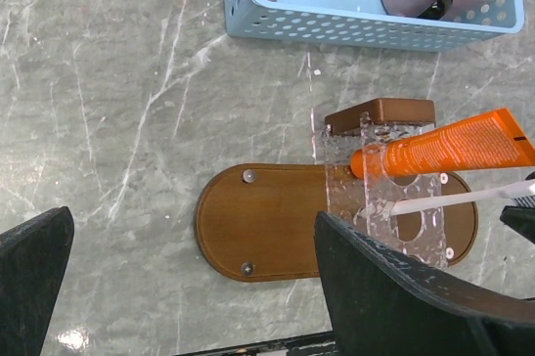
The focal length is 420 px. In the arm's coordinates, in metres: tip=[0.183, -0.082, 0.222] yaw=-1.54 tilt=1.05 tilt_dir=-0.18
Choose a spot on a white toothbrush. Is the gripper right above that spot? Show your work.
White toothbrush: at (528, 192)
Where the gripper would land: (114, 219)
Error right in the image ≈ 0.187 m
Error up in the image ≈ 0.016 m
Image right, in the arm's axes = (cos(yaw), sin(yaw)) = (cos(-1.54), sin(-1.54)) = (0.031, -1.000)
Image up, in the arm's axes = (-sin(yaw), cos(yaw)) = (1.000, 0.031)
Move = error right × image right + error up × image up = 0.187 × (0.031, -1.000) + 0.016 × (1.000, 0.031) = (0.022, -0.187) m
Target = tip + move = (0.183, -0.082) + (0.022, -0.187) = (0.205, -0.269) m
Distance to move = √(0.022² + (-0.187)²) = 0.188 m
Lined up (within 0.02 m)? 0.188 ≥ 0.02, so no
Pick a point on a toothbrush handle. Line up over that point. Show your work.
Toothbrush handle: at (413, 205)
Where the gripper would land: (114, 219)
Error right in the image ≈ 0.207 m
Error up in the image ≈ 0.013 m
Image right, in the arm's axes = (cos(yaw), sin(yaw)) = (cos(-1.54), sin(-1.54)) = (0.031, -1.000)
Image up, in the arm's axes = (-sin(yaw), cos(yaw)) = (1.000, 0.031)
Move = error right × image right + error up × image up = 0.207 × (0.031, -1.000) + 0.013 × (1.000, 0.031) = (0.019, -0.207) m
Target = tip + move = (0.183, -0.082) + (0.019, -0.207) = (0.202, -0.289) m
Distance to move = √(0.019² + (-0.207)²) = 0.208 m
Already lined up (within 0.02 m)? 0.208 ≥ 0.02, so no
